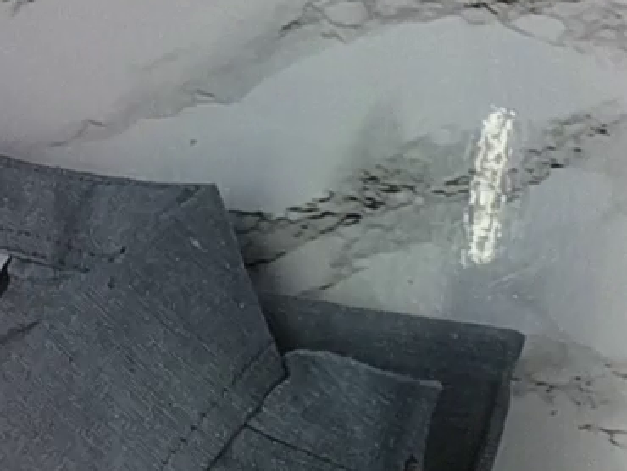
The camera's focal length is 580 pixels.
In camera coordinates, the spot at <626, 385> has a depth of 12.5 centimetres.
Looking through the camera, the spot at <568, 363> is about 13.0 centimetres away.
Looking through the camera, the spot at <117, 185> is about 14.2 centimetres away.
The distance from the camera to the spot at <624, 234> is 12.9 centimetres.
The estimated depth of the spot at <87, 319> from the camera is 12.1 centimetres.
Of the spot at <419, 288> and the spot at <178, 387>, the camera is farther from the spot at <419, 288>.
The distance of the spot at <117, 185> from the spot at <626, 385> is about 13.6 centimetres.
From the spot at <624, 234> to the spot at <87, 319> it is 12.7 centimetres.
